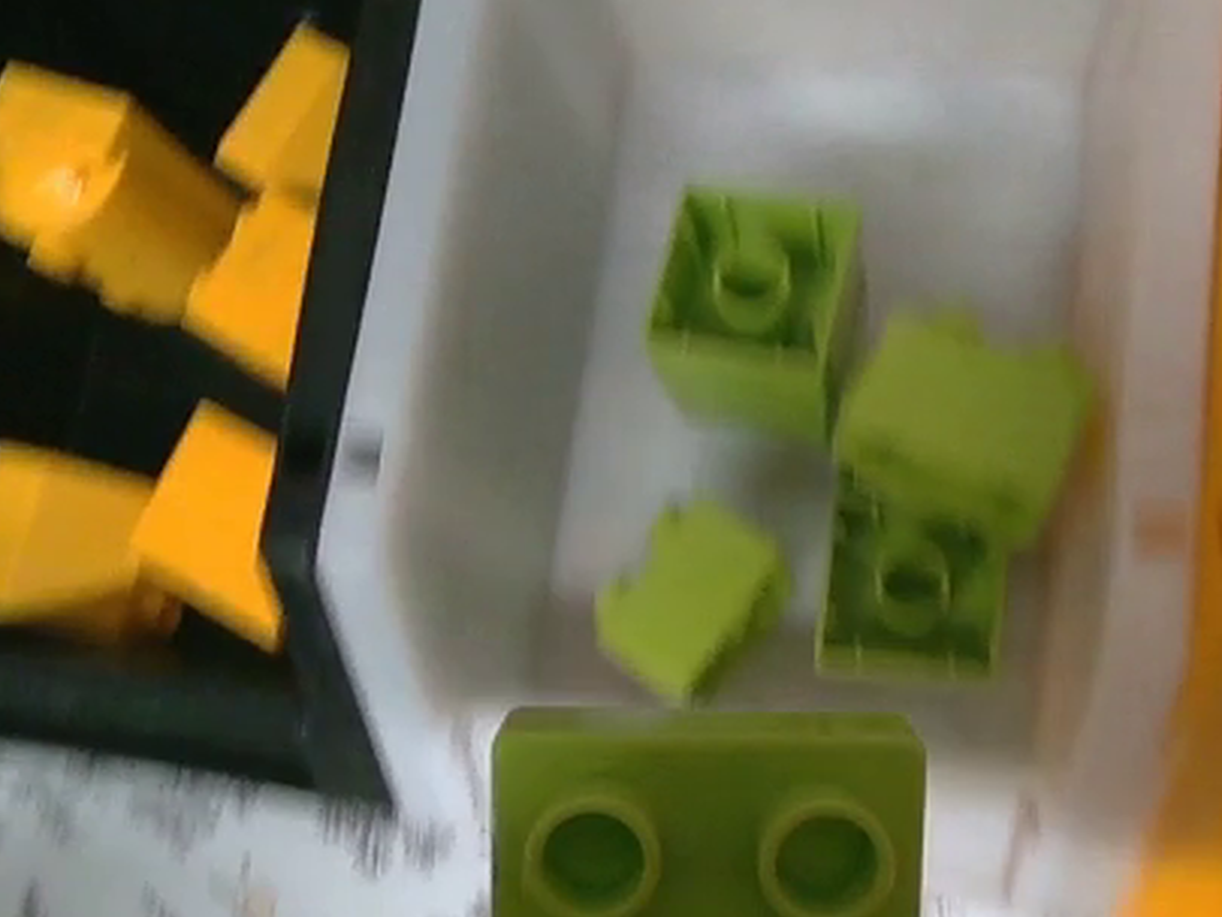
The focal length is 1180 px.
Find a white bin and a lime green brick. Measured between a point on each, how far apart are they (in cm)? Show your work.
White bin: pixel (961, 37), depth ≈ 23.4 cm
Lime green brick: pixel (707, 595), depth ≈ 20.5 cm
Gap across the image ≈ 12.2 cm
Depth gap = 23.4 − 20.5 = 2.9 cm
Distance = √(gap across the image² + depth gap²) = √(12.2² + 2.9²) = 12.5 cm
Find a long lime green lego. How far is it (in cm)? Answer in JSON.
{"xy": [707, 870], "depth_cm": 8.0}
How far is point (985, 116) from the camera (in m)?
0.244
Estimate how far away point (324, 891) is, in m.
0.246
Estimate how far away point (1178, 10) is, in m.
0.163
